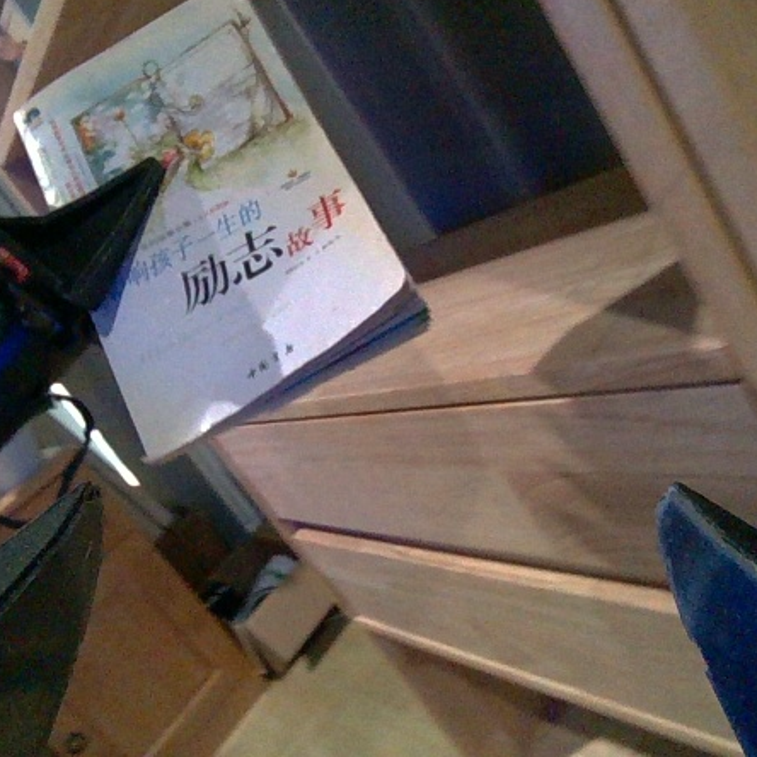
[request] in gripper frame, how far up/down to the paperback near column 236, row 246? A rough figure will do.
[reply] It's 4cm down.
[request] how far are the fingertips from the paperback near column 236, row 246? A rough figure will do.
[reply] It's 21cm.
